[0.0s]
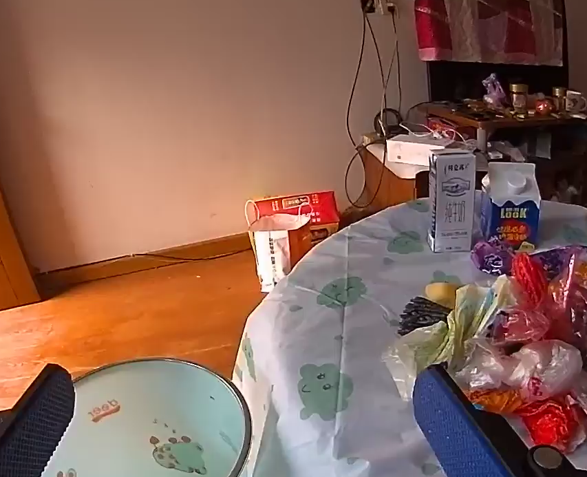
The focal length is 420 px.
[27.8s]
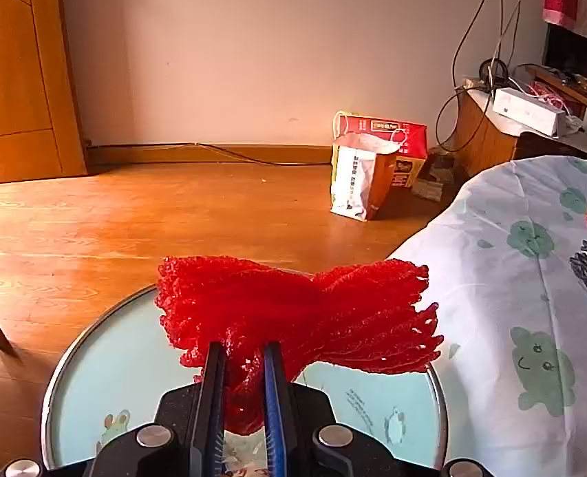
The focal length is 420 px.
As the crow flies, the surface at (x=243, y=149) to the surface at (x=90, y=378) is 1.59 m.
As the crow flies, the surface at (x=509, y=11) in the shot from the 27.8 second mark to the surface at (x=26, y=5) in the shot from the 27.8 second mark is 1.91 m.
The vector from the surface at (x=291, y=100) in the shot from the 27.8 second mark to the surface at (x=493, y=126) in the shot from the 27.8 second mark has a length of 0.80 m.
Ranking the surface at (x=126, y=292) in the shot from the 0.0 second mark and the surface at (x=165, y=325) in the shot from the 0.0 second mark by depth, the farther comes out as the surface at (x=126, y=292) in the shot from the 0.0 second mark.
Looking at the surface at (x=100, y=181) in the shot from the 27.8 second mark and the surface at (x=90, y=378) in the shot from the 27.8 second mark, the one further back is the surface at (x=100, y=181) in the shot from the 27.8 second mark.
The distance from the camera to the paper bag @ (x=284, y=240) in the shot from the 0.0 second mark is 1.52 m.
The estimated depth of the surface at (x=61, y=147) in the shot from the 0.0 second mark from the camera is 1.58 m.
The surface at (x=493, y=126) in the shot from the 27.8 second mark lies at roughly 1.41 m from the camera.
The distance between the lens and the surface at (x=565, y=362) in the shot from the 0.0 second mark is 0.25 m.
